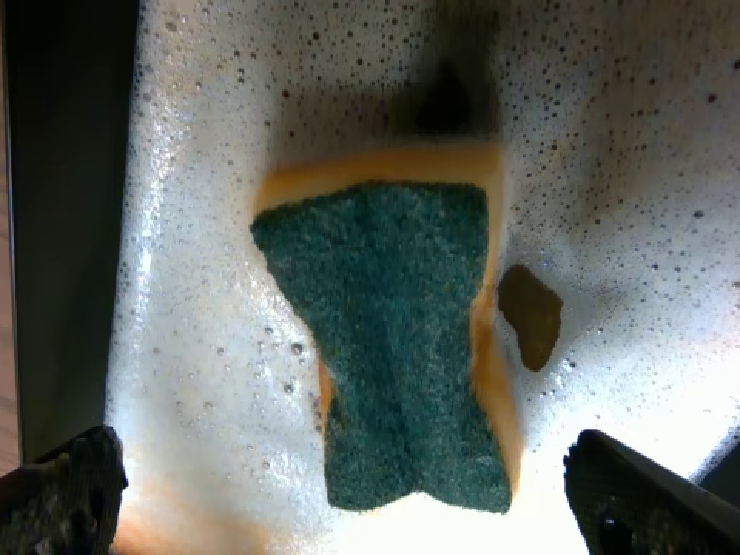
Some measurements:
Now find how far point (344, 438) is from point (475, 174). Measure in cm.
=> 7.2 centimeters
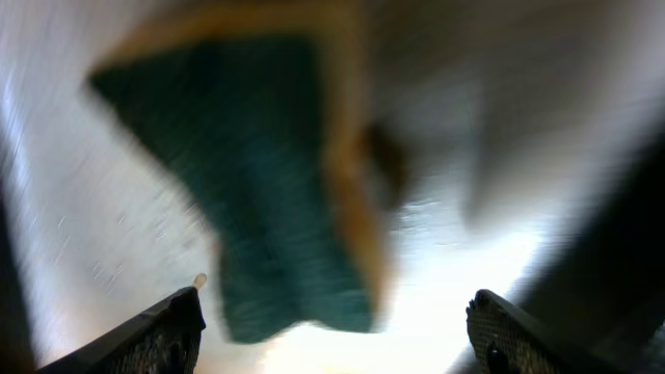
Now find how far point (333, 275) is from point (619, 180). Measure in cm.
=> 9.2 centimeters
